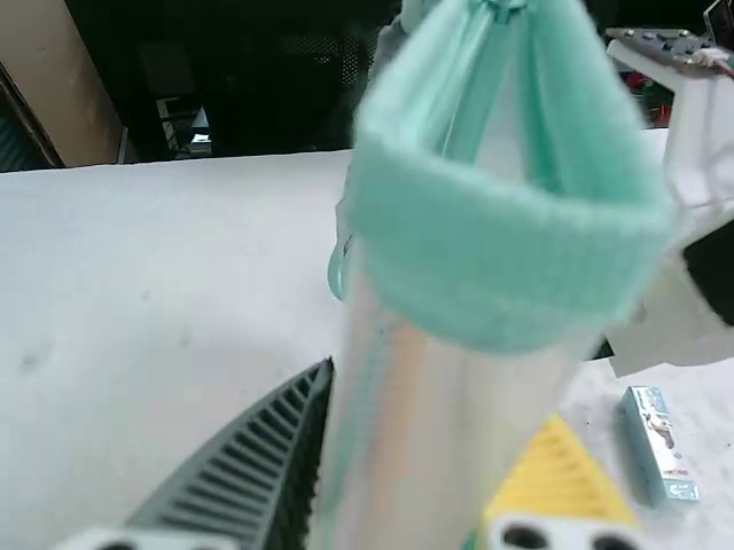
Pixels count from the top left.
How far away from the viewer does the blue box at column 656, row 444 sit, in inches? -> approx. 9.5 in
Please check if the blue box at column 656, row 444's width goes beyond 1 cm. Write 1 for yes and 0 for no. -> 1
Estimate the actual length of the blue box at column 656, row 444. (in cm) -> approx. 5.7 cm
